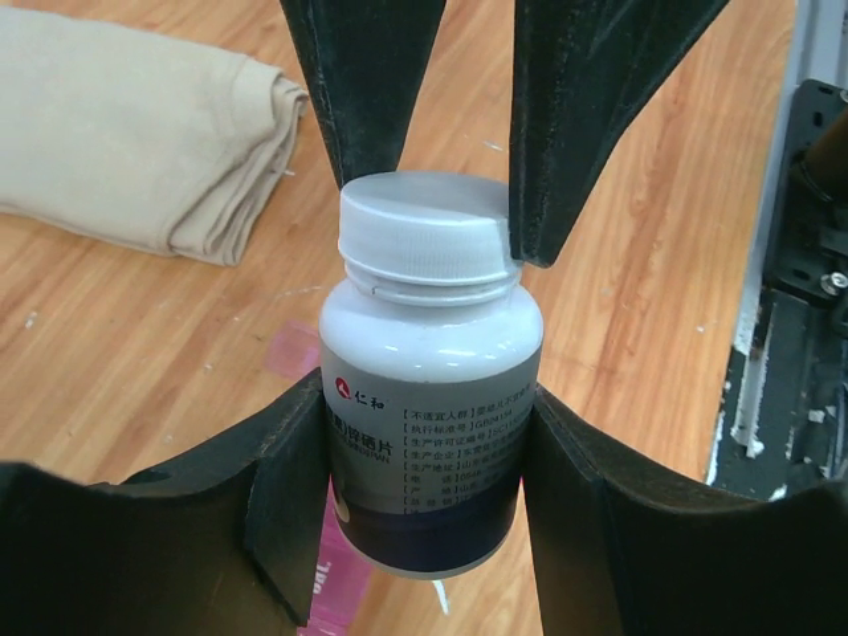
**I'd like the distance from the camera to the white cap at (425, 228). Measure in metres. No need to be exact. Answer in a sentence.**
In this image, the depth of the white cap at (425, 228) is roughly 0.09 m.

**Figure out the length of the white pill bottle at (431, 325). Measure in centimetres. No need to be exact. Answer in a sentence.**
Along its longest axis, the white pill bottle at (431, 325) measures 9 cm.

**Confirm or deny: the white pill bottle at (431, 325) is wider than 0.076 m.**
no

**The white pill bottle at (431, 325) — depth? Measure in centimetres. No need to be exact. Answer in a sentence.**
The white pill bottle at (431, 325) is at a depth of 10 cm.

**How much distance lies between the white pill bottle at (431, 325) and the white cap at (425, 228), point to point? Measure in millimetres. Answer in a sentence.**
Measured point to point, the white pill bottle at (431, 325) and the white cap at (425, 228) are 18 mm apart.

